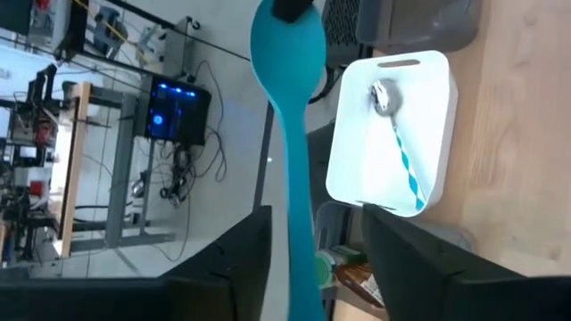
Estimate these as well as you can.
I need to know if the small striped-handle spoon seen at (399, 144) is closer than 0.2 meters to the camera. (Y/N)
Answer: N.
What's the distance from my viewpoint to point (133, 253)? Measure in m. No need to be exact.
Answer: ~3.19 meters.
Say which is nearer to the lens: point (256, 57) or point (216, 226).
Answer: Point (256, 57).
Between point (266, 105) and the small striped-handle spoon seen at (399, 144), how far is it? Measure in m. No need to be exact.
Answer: ~1.59 meters.
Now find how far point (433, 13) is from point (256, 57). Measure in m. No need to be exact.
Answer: ~0.39 meters.
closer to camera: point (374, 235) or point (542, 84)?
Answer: Point (374, 235).
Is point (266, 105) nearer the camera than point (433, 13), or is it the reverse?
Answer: Point (433, 13).
